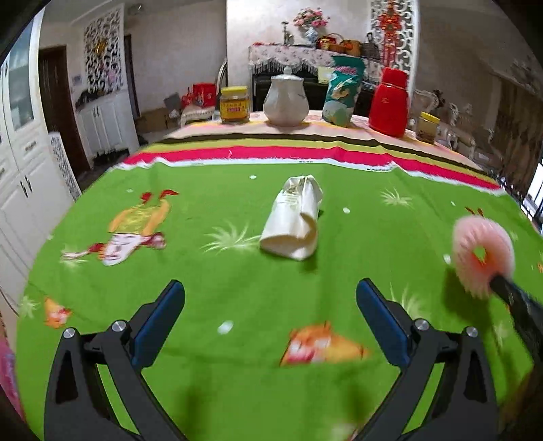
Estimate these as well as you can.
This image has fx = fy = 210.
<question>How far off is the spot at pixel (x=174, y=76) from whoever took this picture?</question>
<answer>2.684 m.</answer>
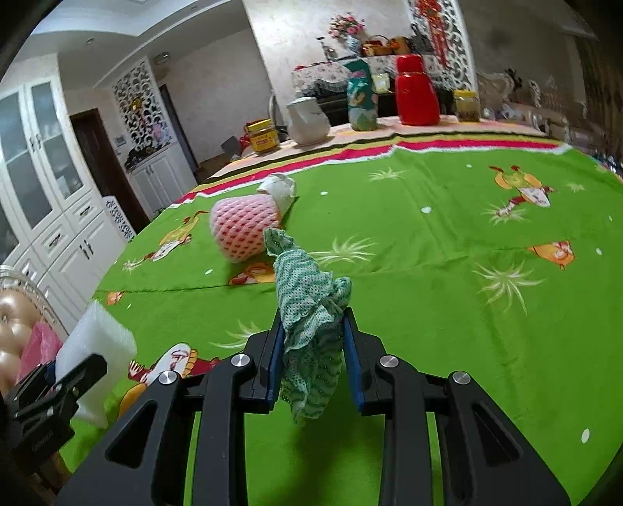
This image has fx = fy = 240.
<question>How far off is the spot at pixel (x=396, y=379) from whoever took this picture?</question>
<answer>0.066 m.</answer>
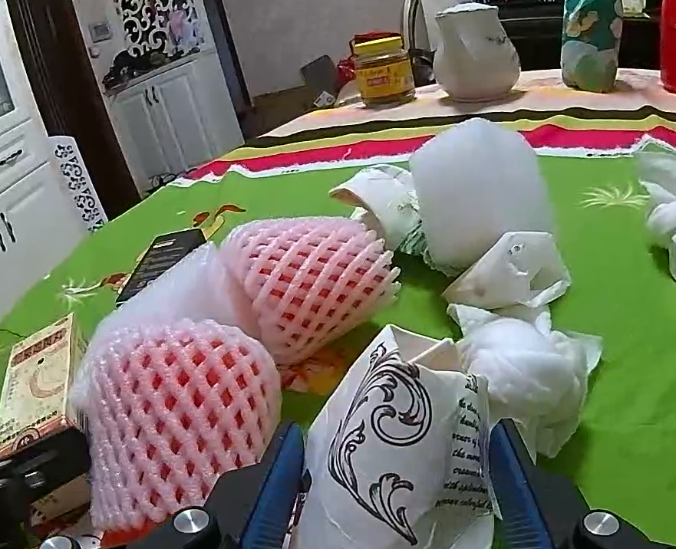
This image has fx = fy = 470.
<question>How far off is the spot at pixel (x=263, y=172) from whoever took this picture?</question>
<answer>0.551 m.</answer>
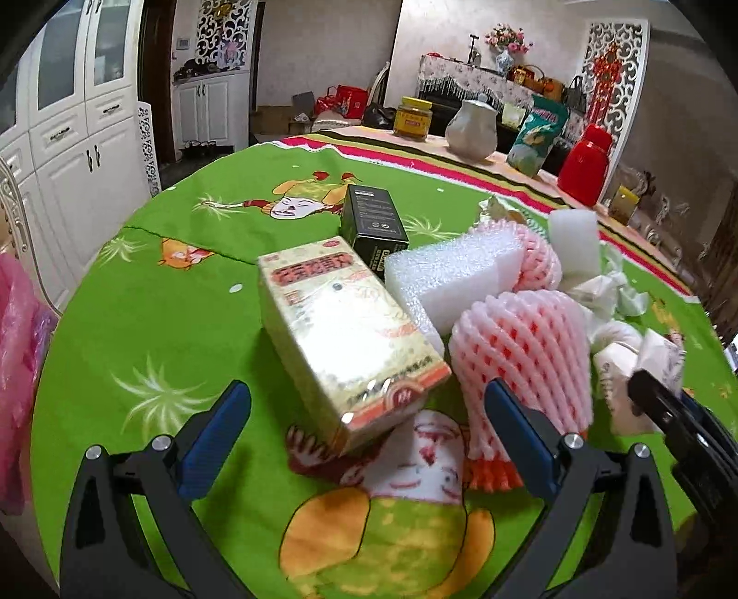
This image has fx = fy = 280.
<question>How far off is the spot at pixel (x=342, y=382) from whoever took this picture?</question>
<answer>0.099 m.</answer>
